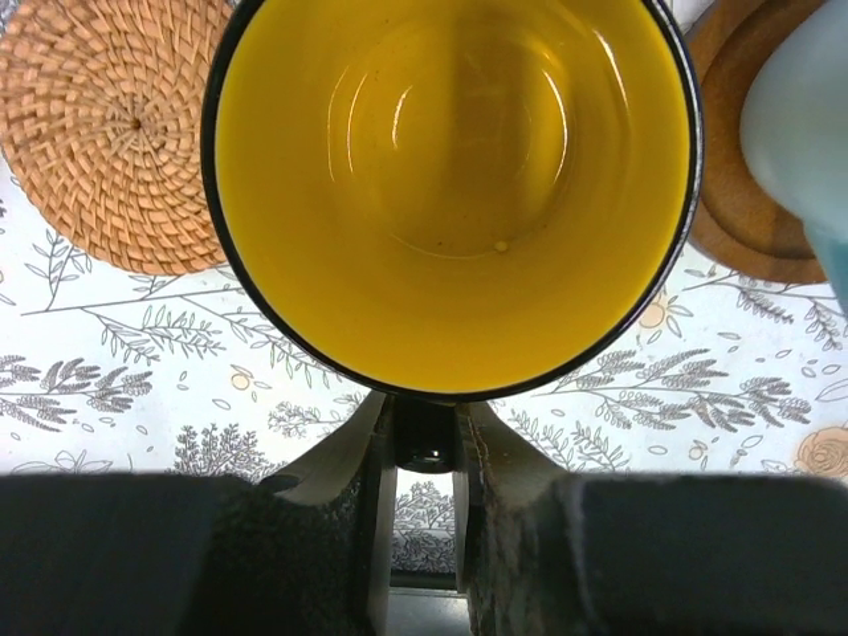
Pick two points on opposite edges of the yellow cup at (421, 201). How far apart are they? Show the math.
Real size ~ 8.8 cm
Edges: (208, 201), (694, 201)
Size in pixels = 694 - 208 = 486 px
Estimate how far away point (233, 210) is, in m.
0.098
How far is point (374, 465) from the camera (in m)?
0.084
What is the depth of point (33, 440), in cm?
23.0
